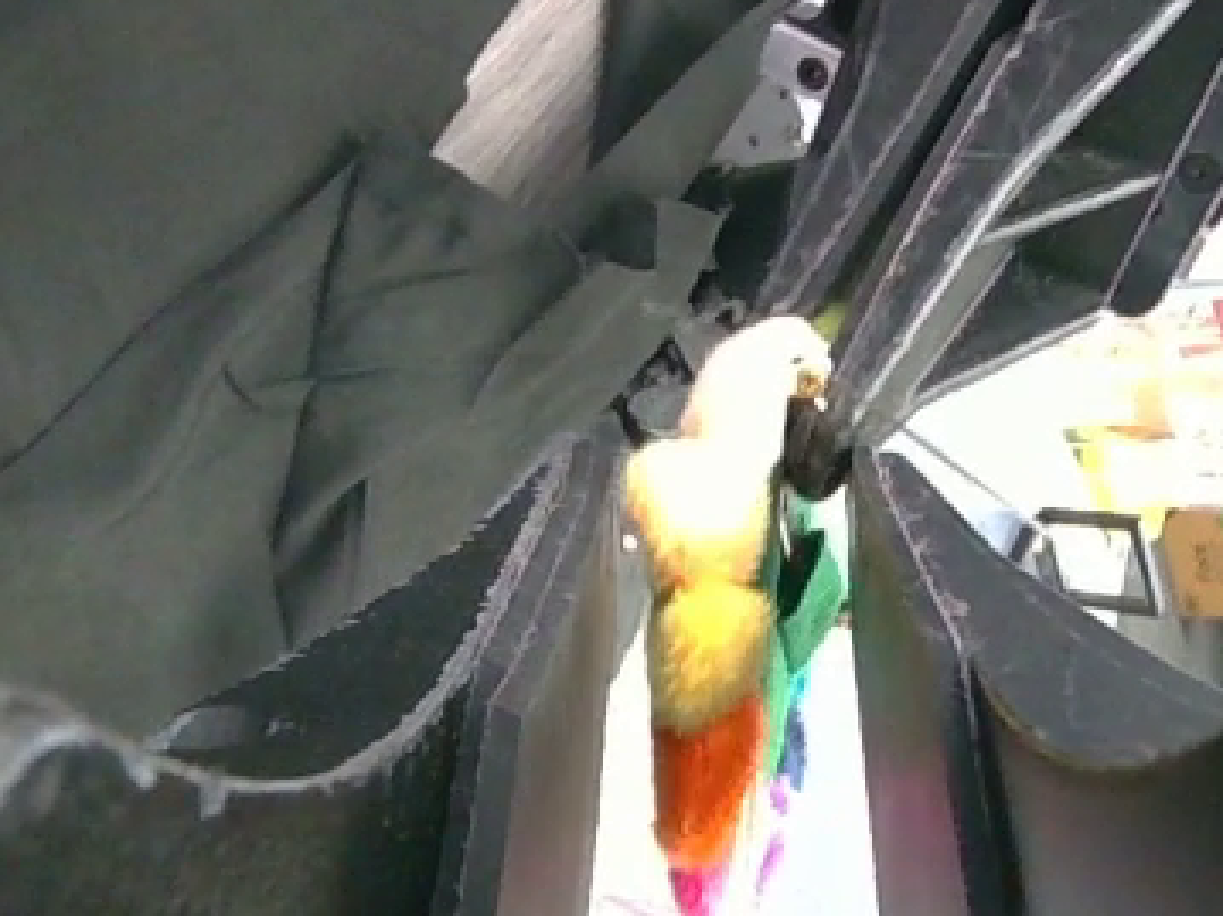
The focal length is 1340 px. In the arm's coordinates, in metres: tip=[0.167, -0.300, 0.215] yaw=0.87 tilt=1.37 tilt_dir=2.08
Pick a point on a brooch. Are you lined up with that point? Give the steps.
Brooch: at (717, 648)
Going straight down, the gripper lands at: (729, 460)
Offset right in the picture ≈ -0.005 m
Offset up in the picture ≈ -0.020 m
Picture right, in the arm's axes = (cos(yaw), sin(yaw)) = (cos(0.87), sin(0.87)) = (0.645, 0.764)
Picture up, in the arm's axes = (-sin(yaw), cos(yaw)) = (-0.764, 0.645)
Move = offset right * picture right + offset up * picture up = -0.005 * (0.645, 0.764) + (-0.020) * (-0.764, 0.645) = (0.012, -0.017) m
New position = tip + move = (0.167, -0.300) + (0.012, -0.017) = (0.179, -0.317) m
Length of the move = sqrt(0.012^2 + (-0.017)^2) = 0.021 m
Lined up (within 0.02 m)? 0.021 >= 0.02, so no
